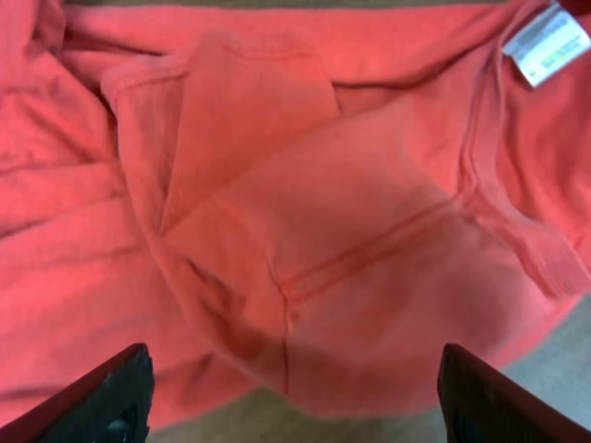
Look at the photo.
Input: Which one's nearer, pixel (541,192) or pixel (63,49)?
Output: pixel (63,49)
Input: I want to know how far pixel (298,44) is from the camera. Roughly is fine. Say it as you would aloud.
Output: two hundred fifty-two millimetres
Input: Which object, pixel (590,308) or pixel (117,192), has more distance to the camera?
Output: pixel (590,308)
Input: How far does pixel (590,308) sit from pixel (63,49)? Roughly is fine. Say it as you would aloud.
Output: three hundred forty-eight millimetres
